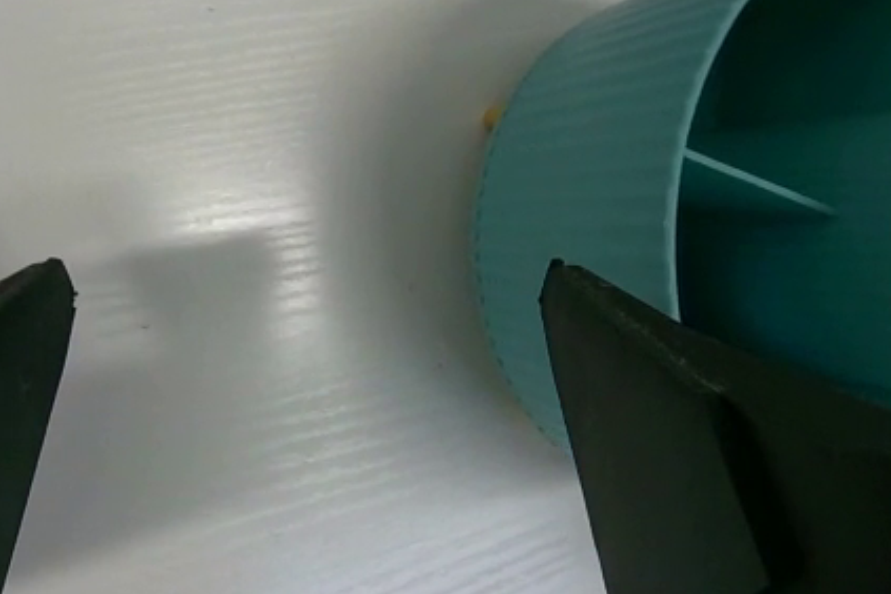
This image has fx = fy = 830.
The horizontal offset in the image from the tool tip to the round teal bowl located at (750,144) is 108 mm to the right.
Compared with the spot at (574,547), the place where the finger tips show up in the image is higher.
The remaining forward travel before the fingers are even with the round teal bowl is 54 mm.
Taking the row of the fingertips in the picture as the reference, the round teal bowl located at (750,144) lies above it.
